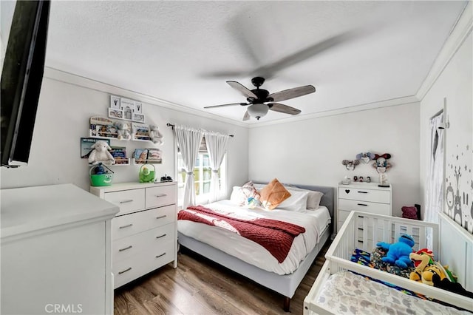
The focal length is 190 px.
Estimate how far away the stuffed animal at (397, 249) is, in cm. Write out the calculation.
Edges: (376, 244), (414, 244)
Actual size ≈ 33.5 cm
Apparent size = 414 − 376 = 38 px
Distance = focal length × actual size ÷ apparent size = 190 × 33.5 ÷ 38 = 167.5 cm
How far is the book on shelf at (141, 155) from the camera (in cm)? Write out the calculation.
Edges: (140, 148), (140, 163)
Actual size ≈ 21.5 cm
Apparent size = 163 − 148 = 15 px
Distance = focal length × actual size ÷ apparent size = 190 × 21.5 ÷ 15 = 272.3 cm
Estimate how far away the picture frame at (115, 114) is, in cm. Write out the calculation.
Edges: (107, 112), (123, 114)
Actual size ≈ 19.9 cm
Apparent size = √((123 − 107)² + (114 − 112)²) = 16 px
Distance = focal length × actual size ÷ apparent size = 190 × 19.9 ÷ 16 = 236.3 cm
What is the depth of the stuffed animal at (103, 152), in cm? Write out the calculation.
Edges: (87, 159), (114, 159)
Actual size ≈ 31.5 cm
Apparent size = 114 − 87 = 27 px
Distance = focal length × actual size ÷ apparent size = 190 × 31.5 ÷ 27 = 221.7 cm
